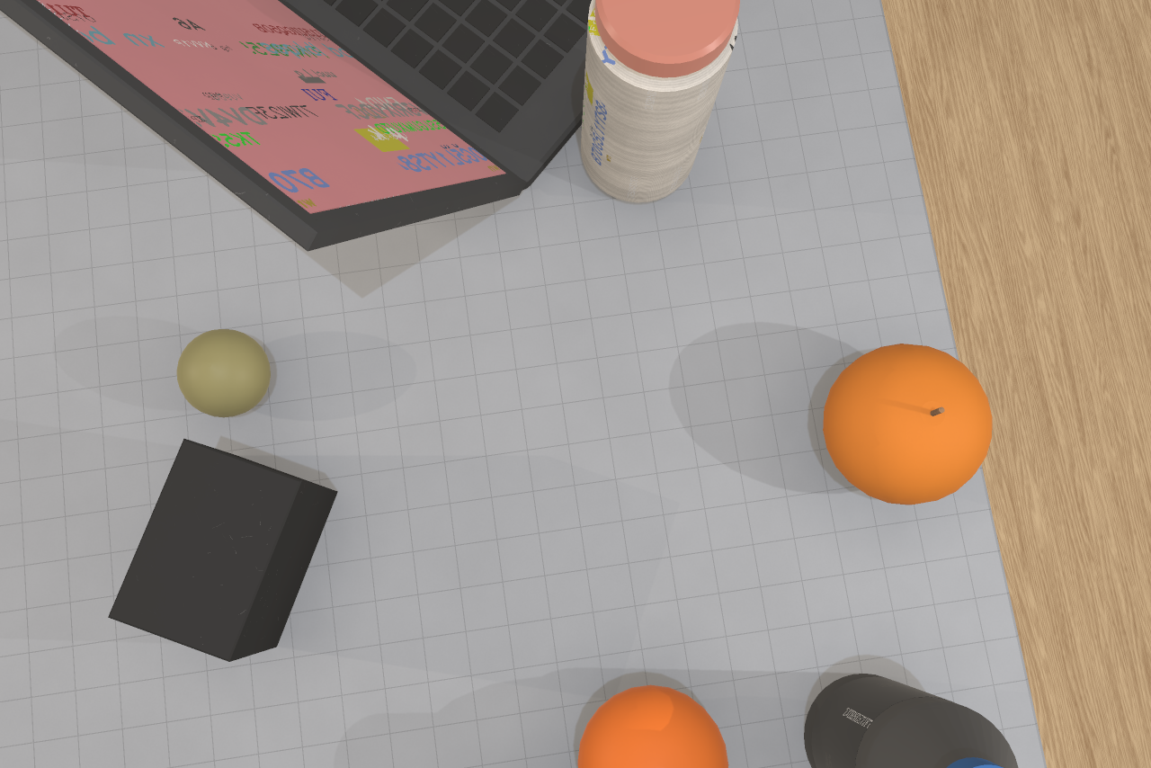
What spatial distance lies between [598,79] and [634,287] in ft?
0.42

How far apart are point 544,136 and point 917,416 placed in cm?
23.3

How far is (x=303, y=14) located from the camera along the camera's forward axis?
0.52 m

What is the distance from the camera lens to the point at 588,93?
17.34 inches

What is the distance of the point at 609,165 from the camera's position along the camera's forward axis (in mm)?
482

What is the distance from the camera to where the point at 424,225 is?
20.41 inches

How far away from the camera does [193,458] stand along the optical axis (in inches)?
16.67

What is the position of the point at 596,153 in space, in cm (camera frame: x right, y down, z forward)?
(1.0, -11.2, 48.1)

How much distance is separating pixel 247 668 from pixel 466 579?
0.11 meters

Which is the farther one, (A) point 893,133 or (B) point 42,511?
(A) point 893,133

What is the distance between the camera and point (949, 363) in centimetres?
44.9

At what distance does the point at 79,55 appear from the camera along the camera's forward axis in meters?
0.34

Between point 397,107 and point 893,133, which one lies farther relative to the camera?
point 893,133

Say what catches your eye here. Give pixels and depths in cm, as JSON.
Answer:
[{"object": "ball", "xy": [223, 372], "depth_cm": 46.1}]

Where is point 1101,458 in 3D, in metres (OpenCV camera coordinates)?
(0.689, 0.097, 1.301)

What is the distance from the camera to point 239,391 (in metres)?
0.47

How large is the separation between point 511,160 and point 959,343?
3.214 ft

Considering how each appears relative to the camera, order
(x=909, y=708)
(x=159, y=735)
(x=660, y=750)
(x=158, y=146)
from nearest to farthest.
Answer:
(x=909, y=708) < (x=660, y=750) < (x=159, y=735) < (x=158, y=146)
